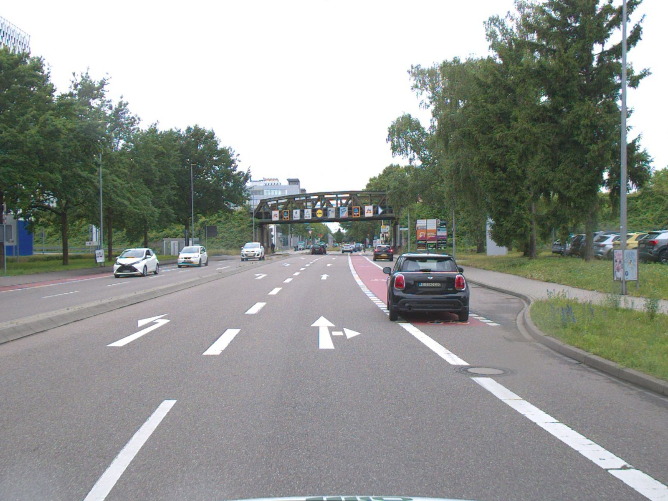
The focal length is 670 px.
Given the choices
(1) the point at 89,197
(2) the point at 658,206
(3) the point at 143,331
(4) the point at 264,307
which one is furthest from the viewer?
(2) the point at 658,206

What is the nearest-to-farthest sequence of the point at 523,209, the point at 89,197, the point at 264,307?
the point at 264,307
the point at 523,209
the point at 89,197

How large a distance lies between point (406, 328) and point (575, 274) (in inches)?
580

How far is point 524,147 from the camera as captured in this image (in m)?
29.3

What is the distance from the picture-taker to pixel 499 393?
23.7 ft

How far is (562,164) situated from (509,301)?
10952 mm

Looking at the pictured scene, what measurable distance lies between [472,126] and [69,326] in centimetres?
3292

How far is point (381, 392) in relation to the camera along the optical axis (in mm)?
7194

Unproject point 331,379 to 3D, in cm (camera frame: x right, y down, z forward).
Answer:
(-3, 142, 780)

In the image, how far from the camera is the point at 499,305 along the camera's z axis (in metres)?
18.1

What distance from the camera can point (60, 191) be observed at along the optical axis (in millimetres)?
46634

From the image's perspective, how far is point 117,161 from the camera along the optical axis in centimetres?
5450

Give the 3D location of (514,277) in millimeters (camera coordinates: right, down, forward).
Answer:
(7786, 1088, 29245)

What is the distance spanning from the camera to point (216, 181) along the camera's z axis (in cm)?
7837

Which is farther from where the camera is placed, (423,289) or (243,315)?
(243,315)

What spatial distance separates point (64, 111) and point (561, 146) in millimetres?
30704

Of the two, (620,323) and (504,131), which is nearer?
(620,323)

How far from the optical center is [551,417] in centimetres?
624

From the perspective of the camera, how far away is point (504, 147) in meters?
36.2

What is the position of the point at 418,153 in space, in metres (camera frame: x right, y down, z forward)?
(8.05, -8.88, 64.46)

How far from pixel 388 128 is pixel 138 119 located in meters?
23.6

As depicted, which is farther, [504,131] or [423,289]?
[504,131]

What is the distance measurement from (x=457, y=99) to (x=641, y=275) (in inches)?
867
